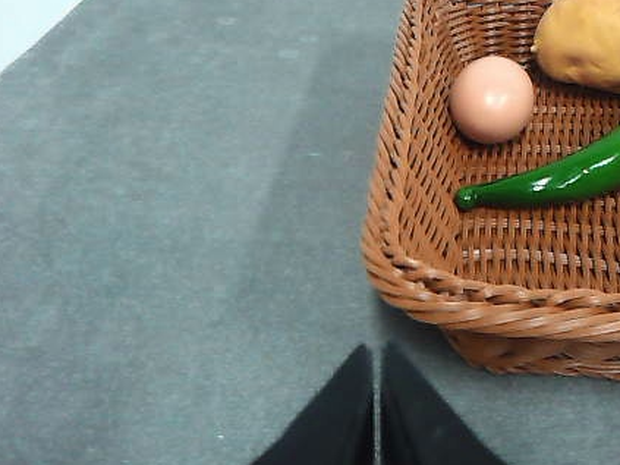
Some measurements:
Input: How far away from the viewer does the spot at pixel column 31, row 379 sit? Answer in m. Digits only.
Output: 0.265
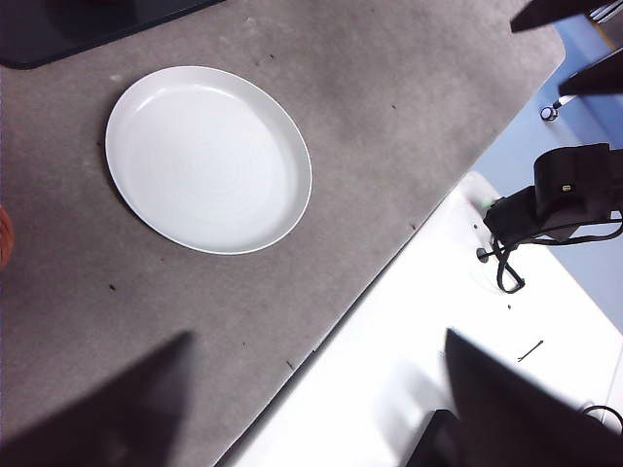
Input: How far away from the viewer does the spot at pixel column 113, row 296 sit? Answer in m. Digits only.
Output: 0.340
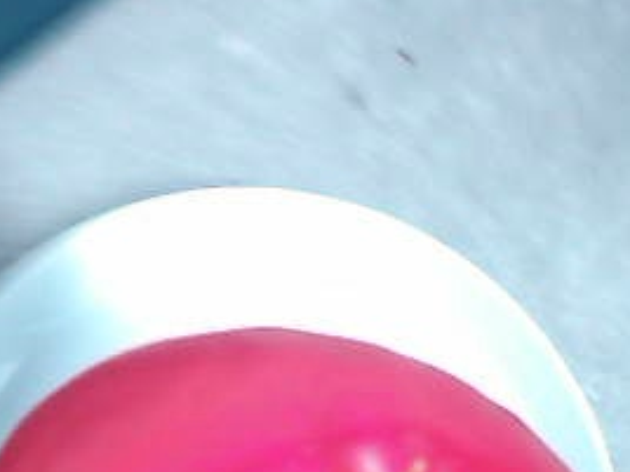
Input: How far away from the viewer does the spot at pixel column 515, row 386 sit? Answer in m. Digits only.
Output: 0.303
